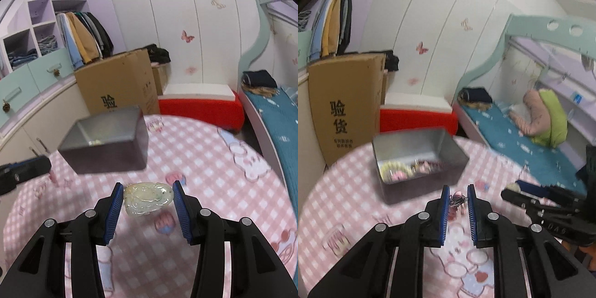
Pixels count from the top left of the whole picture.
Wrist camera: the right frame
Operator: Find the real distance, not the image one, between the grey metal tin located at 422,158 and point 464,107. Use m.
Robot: The straight-line distance between the grey metal tin located at 422,158 and point 464,107 is 1.197 m.
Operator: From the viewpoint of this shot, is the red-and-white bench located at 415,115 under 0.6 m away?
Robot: Nope
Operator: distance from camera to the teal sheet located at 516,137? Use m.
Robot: The distance from the camera to the teal sheet located at 516,137 comes out to 1.203 m.
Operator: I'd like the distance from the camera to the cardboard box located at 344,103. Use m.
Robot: From the lens, the cardboard box located at 344,103 is about 0.610 m away.
